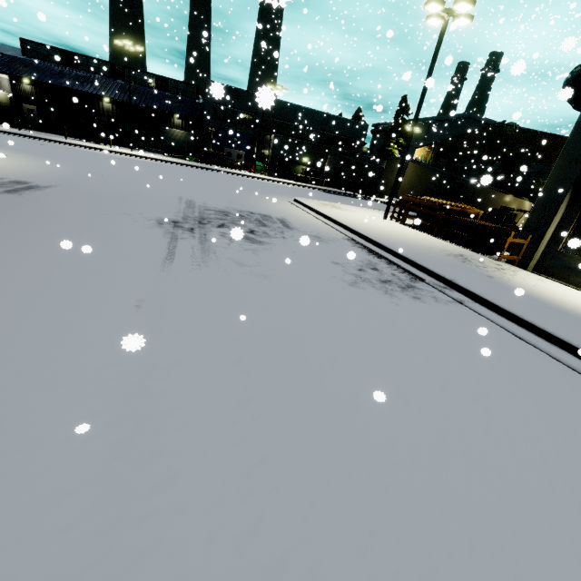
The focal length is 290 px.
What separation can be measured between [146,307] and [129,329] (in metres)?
0.59

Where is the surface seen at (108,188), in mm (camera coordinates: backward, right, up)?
(-11664, -7308, 4101)

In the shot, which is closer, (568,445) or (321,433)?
(321,433)

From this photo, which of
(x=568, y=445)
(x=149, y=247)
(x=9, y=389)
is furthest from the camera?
(x=149, y=247)

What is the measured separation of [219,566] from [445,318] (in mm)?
5528

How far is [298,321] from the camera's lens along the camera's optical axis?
178 inches

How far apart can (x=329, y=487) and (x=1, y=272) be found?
5238 millimetres

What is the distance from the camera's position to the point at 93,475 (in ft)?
6.59

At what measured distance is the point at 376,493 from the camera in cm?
227

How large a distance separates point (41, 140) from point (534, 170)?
45569mm

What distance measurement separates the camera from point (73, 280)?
14.4 feet

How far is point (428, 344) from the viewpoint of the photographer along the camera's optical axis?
4.64m

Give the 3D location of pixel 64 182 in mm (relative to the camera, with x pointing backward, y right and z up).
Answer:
(-11203, -8700, 4184)

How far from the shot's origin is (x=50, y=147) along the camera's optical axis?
22.4 m

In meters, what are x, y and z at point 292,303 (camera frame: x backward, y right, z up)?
(-5.08, 0.04, -0.23)

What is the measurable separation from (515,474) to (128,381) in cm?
373

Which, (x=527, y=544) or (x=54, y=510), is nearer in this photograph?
(x=54, y=510)

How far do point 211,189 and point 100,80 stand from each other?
38407mm

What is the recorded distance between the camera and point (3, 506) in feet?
5.75

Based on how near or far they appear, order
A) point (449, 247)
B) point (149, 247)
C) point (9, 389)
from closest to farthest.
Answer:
point (9, 389), point (149, 247), point (449, 247)

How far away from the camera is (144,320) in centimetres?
380

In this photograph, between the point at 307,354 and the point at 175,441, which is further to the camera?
the point at 307,354

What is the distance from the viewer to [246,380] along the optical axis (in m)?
3.12
